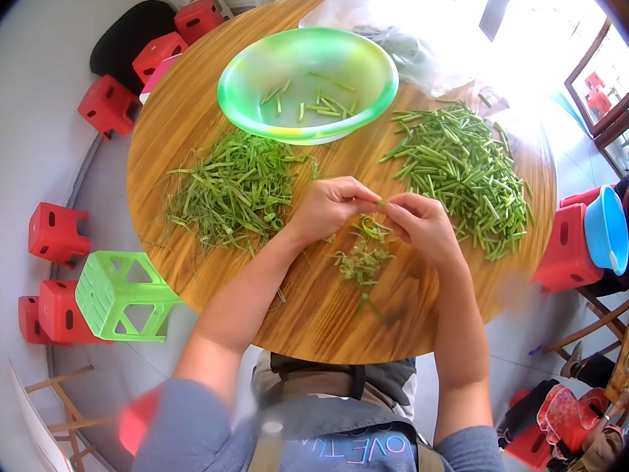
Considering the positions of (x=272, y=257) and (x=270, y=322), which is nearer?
(x=272, y=257)

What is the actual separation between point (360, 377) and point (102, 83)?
1.941 meters

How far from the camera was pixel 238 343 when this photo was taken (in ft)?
1.010

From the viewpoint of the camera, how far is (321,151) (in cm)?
39.8

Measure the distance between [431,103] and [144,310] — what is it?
4.030 feet

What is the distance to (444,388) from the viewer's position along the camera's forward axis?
0.892ft

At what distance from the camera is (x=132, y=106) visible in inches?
48.66

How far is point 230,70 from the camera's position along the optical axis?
0.350 metres

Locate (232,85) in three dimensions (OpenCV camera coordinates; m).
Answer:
(-0.138, -0.259, 0.350)

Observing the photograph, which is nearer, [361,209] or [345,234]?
[361,209]

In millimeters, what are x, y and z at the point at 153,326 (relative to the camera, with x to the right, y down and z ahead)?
(-746, 419, 915)

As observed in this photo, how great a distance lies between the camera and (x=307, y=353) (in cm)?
33.1

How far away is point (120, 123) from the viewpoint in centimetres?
123.6

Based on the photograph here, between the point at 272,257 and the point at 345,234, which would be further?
the point at 345,234

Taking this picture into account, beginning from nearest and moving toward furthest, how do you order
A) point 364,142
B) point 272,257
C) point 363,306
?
point 272,257, point 363,306, point 364,142

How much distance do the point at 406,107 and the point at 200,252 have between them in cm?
46.4

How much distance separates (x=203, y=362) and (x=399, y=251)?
308mm

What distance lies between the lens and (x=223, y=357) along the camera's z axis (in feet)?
0.895

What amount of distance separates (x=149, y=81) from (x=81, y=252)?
3.230ft

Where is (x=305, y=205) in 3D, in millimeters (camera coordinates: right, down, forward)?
(-11, -37, 304)

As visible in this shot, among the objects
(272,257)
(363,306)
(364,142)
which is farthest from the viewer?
(364,142)

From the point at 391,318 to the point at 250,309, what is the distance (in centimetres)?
20.2

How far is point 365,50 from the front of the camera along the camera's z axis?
351 millimetres
